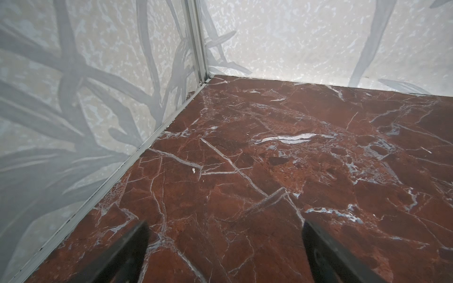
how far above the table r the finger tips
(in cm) 8 centimetres
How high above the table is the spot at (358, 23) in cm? 10 centimetres
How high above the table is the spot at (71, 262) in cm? 0 centimetres
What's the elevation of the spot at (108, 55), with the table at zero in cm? 11 centimetres
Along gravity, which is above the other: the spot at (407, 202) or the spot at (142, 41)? the spot at (142, 41)
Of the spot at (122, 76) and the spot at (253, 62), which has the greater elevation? the spot at (122, 76)
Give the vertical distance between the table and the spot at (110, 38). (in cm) 13 centimetres
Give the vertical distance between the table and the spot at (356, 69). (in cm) 2 centimetres
